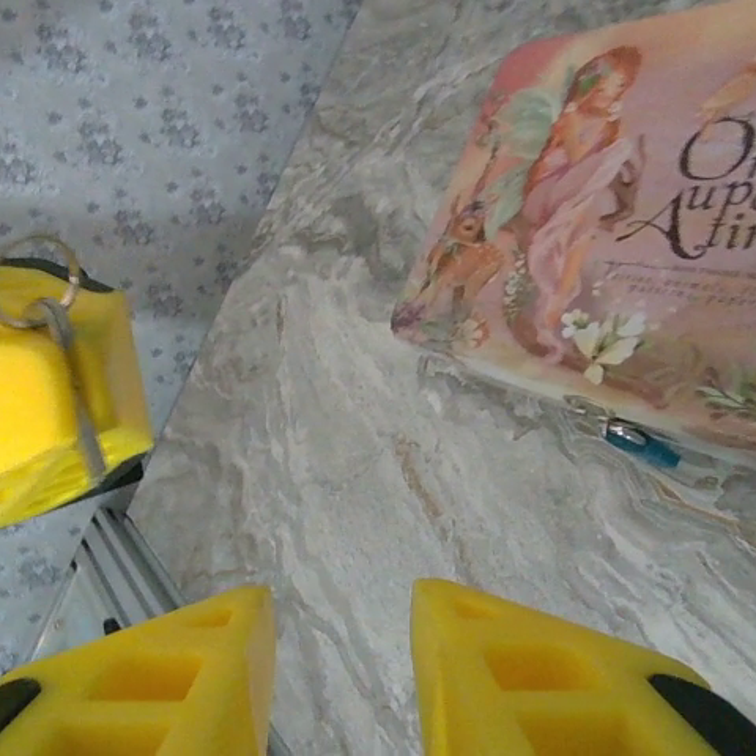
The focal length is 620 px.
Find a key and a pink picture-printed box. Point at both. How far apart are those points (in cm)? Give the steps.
Key: pixel (48, 311), depth ≈ 9.5 cm
Pink picture-printed box: pixel (629, 255), depth ≈ 25.4 cm
Difference across the image ≈ 17.1 cm
Depth difference = 25.4 − 9.5 = 15.9 cm
Total distance = √(difference across the image² + depth difference²) = √(17.1² + 15.9²) = 23.3 cm
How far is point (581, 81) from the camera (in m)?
0.298
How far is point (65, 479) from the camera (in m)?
0.110
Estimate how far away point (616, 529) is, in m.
0.305
